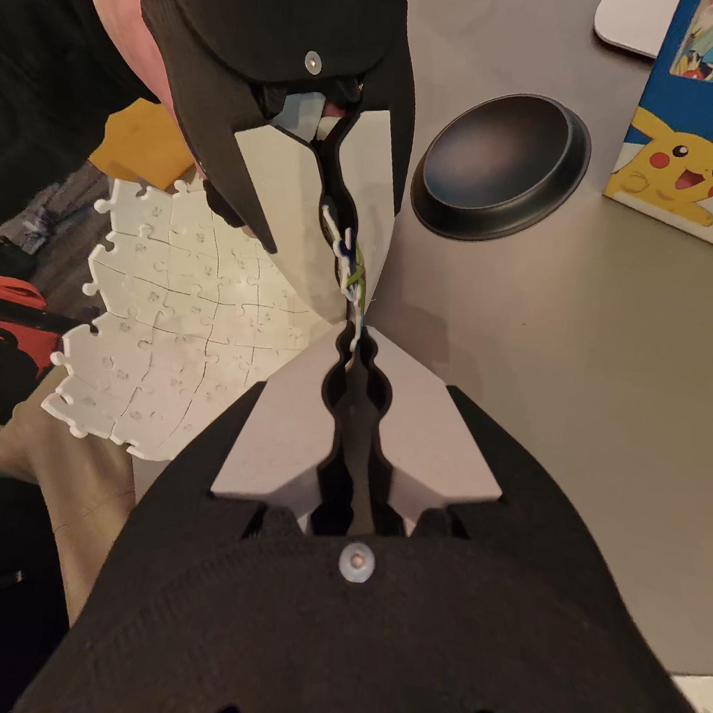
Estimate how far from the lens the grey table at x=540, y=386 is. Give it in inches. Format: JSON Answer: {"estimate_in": 5.2}
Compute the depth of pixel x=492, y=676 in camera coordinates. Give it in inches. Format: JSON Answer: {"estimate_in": 1.5}
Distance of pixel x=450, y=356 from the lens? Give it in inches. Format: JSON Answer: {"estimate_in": 6.0}
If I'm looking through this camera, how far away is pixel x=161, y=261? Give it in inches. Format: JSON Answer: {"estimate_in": 6.2}
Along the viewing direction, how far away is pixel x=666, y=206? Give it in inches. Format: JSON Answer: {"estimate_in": 4.8}
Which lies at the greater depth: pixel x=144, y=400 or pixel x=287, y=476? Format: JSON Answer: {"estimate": "pixel x=144, y=400"}
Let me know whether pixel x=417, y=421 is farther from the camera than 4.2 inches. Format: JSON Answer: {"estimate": false}
